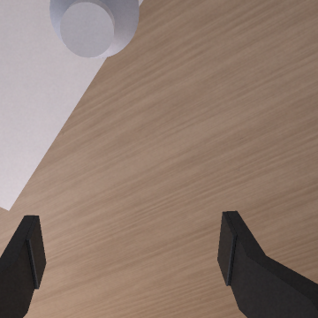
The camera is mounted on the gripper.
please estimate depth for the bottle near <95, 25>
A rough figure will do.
19 centimeters
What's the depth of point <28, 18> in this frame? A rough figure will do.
32 centimeters
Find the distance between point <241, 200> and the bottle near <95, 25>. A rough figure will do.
32 centimeters
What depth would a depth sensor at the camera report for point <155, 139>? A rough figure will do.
40 centimeters
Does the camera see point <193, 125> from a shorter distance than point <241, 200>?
Yes
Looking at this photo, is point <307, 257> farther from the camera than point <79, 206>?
Yes
